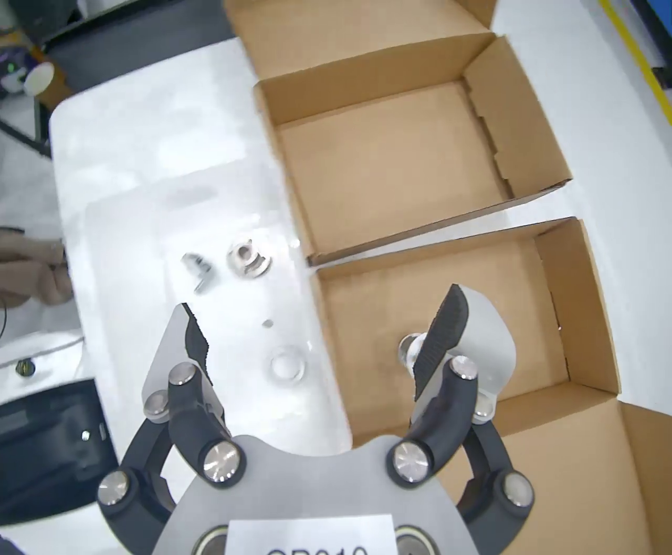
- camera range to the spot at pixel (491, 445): 72 millimetres
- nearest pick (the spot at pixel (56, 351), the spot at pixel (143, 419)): the spot at pixel (143, 419)
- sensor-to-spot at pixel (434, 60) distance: 316 millimetres
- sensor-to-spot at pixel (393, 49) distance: 291 millimetres
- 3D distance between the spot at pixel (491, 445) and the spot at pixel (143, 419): 382 millimetres
